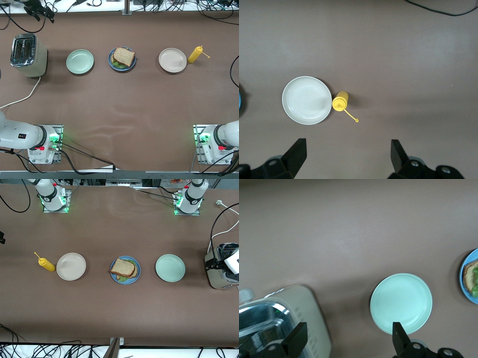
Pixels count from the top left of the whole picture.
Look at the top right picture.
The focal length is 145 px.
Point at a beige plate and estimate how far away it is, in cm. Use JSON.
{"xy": [307, 100], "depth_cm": 59.3}
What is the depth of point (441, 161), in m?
0.652
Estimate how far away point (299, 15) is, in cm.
54.8
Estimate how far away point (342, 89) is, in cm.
59.4
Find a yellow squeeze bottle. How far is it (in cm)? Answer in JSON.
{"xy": [340, 102], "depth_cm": 44.8}
